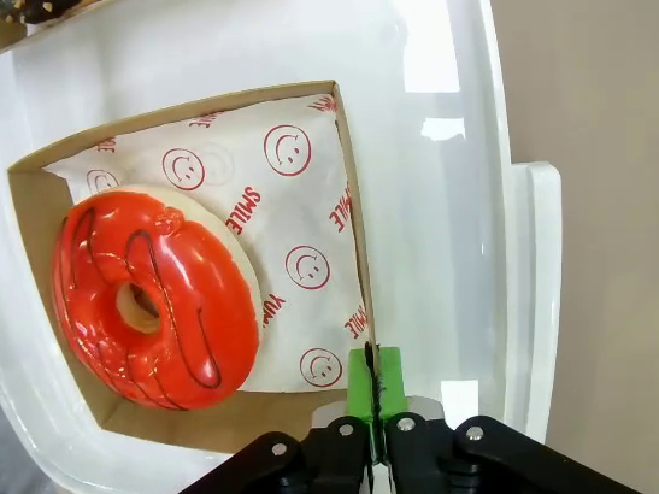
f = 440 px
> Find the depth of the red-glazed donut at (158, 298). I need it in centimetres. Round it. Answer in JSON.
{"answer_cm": 14}
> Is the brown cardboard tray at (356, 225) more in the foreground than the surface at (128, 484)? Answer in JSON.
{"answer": true}
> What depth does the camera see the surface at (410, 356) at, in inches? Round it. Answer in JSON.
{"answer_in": 7}
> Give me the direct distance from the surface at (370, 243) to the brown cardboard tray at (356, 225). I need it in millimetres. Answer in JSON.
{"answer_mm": 15}
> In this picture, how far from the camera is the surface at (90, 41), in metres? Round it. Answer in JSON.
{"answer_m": 0.15}
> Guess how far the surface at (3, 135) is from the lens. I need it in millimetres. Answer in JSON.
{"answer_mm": 171}
